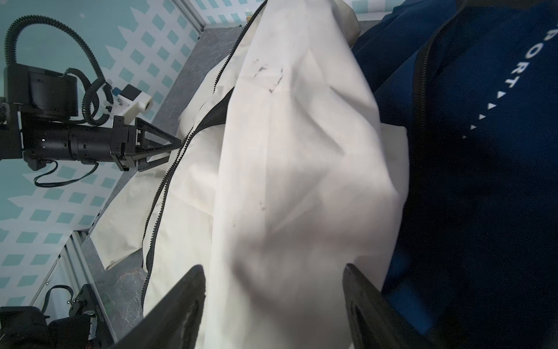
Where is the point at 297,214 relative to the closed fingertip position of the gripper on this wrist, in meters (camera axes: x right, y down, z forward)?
(0.012, -0.027, 0.013)

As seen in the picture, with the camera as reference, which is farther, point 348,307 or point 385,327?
point 348,307

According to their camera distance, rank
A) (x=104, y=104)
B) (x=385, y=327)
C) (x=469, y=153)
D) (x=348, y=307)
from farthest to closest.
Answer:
(x=104, y=104)
(x=469, y=153)
(x=348, y=307)
(x=385, y=327)

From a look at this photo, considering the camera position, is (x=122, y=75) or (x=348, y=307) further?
(x=122, y=75)

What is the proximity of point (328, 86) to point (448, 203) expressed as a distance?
0.119 metres

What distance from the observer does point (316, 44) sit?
0.127 m

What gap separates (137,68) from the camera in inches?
23.19

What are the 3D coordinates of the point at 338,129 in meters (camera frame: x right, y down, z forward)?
(0.036, -0.021, 0.111)

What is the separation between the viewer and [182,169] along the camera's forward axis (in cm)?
27.4

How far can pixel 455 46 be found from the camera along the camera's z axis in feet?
0.570

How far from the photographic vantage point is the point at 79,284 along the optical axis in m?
0.485

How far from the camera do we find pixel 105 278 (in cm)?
45.0

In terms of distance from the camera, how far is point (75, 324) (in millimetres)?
371

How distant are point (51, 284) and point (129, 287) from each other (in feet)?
1.148

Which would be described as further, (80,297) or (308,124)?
(80,297)

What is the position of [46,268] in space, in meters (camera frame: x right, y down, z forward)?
(-0.661, 0.270, 0.565)

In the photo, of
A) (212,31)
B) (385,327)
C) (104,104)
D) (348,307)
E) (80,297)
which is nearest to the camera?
(385,327)

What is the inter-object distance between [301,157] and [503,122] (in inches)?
5.96

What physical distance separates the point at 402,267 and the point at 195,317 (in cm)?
14.2

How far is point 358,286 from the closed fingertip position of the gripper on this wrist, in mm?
38

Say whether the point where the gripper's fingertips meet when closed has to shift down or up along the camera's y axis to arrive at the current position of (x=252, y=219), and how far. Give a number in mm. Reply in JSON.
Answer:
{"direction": "up", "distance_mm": 24}

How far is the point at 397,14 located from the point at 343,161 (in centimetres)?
20.9

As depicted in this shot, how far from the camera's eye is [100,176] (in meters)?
0.597

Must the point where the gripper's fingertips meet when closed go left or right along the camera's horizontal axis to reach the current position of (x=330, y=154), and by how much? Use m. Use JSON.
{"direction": "right", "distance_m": 0.031}

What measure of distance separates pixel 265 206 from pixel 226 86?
0.302 m

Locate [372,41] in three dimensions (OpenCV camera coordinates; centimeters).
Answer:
(10.4, -12.5, 20.5)

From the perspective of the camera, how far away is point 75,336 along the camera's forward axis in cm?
36.1
